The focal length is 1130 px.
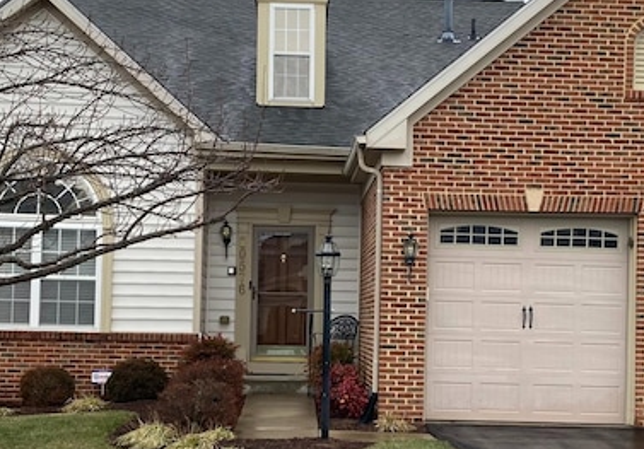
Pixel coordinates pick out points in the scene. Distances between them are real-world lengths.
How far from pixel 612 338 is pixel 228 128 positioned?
6.01 metres

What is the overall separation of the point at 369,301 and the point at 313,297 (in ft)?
9.45

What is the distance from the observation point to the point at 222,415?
438 inches

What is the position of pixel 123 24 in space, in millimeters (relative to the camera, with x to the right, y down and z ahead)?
(-3295, -3334, 18982)

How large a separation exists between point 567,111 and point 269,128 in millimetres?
4690

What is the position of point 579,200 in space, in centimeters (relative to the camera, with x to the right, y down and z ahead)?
(301, -28, 1300)

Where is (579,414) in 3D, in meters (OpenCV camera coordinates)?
(3.04, 2.24, 13.23)

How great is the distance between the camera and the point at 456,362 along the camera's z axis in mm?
13260

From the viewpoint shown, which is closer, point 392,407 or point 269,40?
point 392,407

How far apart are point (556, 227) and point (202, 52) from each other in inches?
292

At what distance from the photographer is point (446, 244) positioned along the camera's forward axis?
13308mm

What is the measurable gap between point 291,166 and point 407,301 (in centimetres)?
357

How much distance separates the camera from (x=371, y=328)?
13693 millimetres

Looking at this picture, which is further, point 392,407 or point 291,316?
point 291,316

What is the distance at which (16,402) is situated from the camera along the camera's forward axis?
14.8m

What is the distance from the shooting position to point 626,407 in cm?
1315

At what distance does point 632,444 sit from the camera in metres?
11.6

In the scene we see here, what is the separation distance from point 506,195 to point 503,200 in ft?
0.24

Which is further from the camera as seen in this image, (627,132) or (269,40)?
(269,40)

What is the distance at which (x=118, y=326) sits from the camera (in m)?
15.0

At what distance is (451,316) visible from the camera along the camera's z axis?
1327cm
